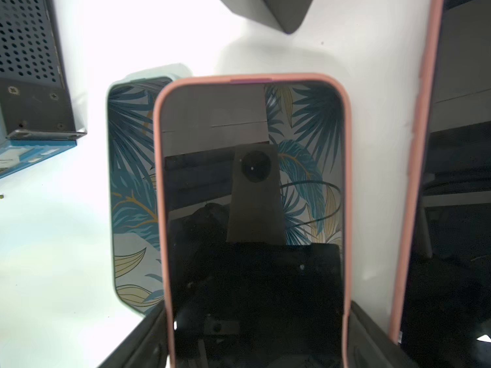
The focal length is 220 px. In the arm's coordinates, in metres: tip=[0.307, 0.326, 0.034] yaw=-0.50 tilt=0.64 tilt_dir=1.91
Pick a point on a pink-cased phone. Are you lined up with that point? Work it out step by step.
Pink-cased phone: at (252, 162)
Spot straight below the gripper: (257, 312)
Gap right in the image ≈ 0.001 m
Gap up in the image ≈ 0.060 m
Image right, in the arm's axes = (cos(yaw), sin(yaw)) = (cos(-0.50), sin(-0.50)) = (0.878, -0.479)
Image up, in the arm's axes = (-sin(yaw), cos(yaw)) = (0.479, 0.878)
Move = gap right × image right + gap up × image up = 0.001 × (0.878, -0.479) + 0.060 × (0.479, 0.878) = (0.030, 0.052) m
Goal = tip + move = (0.307, 0.326) + (0.030, 0.052) = (0.337, 0.378) m
Distance to move = √(0.030² + 0.052²) = 0.060 m
Lined up (within 0.02 m)? 0.060 ≥ 0.02, so no
